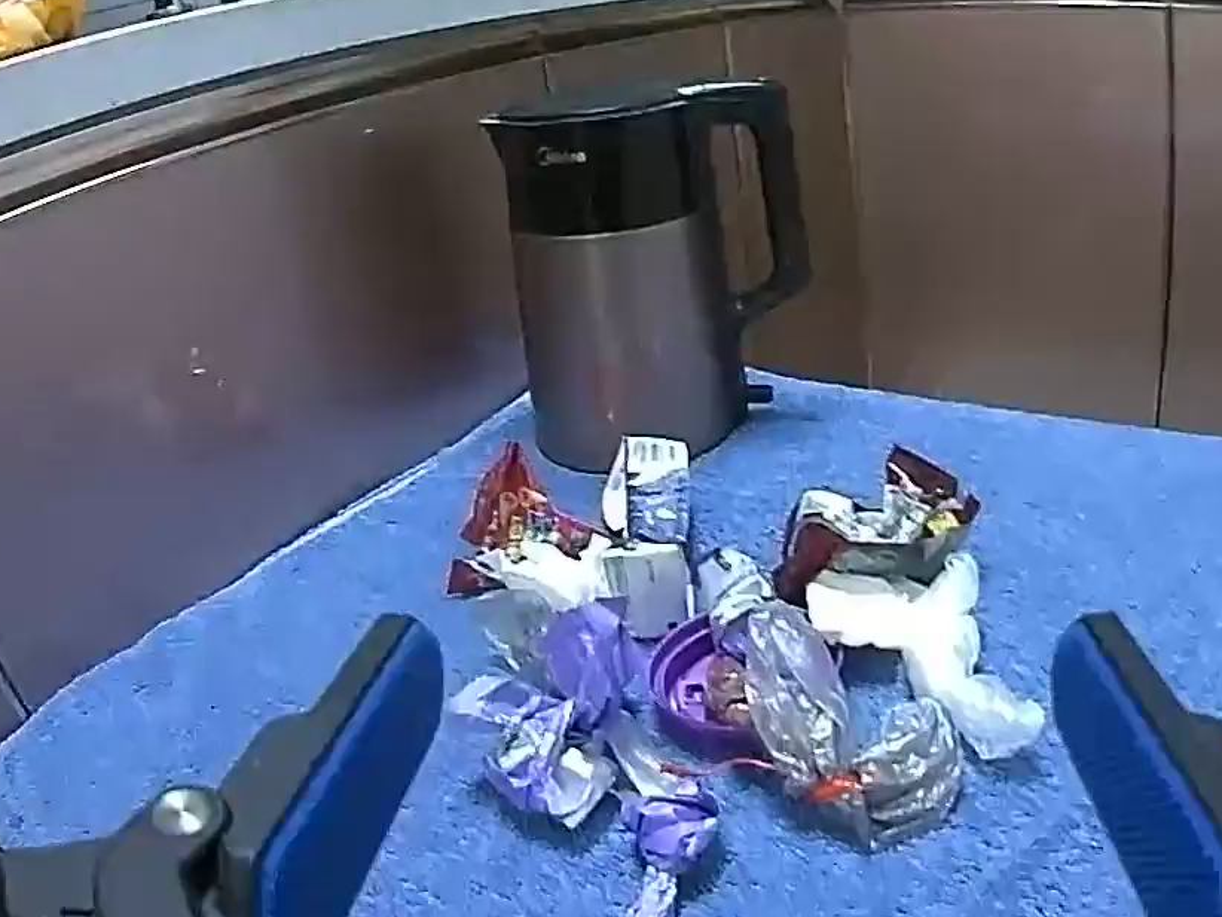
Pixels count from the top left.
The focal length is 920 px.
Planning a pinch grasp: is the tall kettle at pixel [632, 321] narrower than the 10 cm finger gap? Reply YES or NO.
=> NO
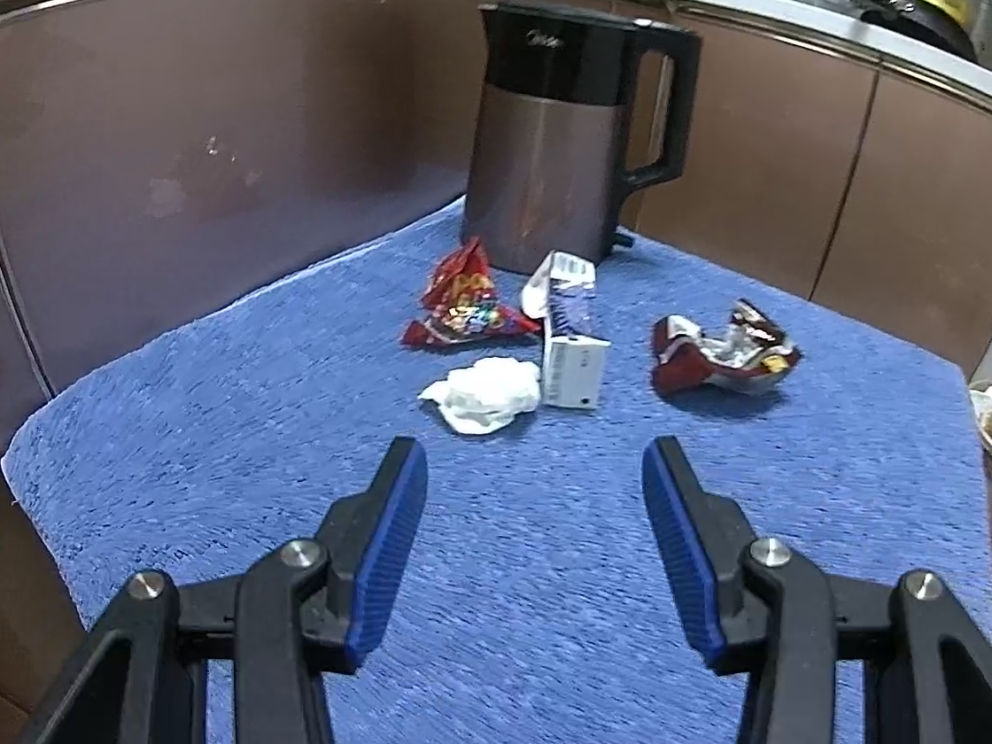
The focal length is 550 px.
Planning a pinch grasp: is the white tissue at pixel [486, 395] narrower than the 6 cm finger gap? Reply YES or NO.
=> YES
